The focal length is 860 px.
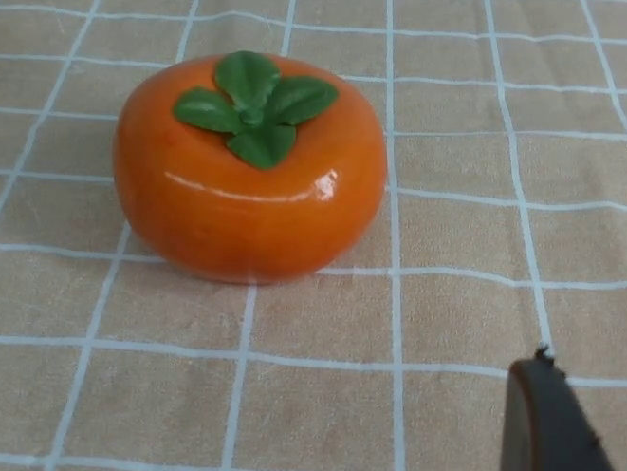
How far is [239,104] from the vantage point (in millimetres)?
271

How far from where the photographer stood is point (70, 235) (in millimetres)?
308

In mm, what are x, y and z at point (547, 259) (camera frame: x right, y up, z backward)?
(83, -9, -308)

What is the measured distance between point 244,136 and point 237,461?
96 mm

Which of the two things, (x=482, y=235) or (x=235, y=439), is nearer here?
(x=235, y=439)

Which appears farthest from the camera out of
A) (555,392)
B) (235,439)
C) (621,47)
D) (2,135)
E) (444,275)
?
(621,47)

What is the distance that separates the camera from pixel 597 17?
427mm

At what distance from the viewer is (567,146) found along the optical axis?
1.160 feet

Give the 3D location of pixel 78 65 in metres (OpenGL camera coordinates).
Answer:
(-0.107, 0.078, -0.387)

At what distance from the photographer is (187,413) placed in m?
0.258

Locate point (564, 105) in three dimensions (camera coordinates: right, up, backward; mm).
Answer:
(109, 56, -375)

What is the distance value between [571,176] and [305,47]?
0.138 metres

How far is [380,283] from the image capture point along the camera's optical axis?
0.297m

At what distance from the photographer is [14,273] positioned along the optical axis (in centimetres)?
29.4

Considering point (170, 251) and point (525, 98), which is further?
point (525, 98)

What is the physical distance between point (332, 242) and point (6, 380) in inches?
4.30

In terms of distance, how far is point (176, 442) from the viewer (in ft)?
0.823

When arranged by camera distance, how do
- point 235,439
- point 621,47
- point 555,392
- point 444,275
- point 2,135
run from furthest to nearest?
point 621,47 > point 2,135 > point 444,275 > point 235,439 > point 555,392

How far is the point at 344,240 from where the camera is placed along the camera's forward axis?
0.275 meters

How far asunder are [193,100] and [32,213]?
0.297 feet

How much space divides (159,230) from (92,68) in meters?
0.150

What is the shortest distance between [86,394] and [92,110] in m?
0.146

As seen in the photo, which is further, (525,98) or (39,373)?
(525,98)
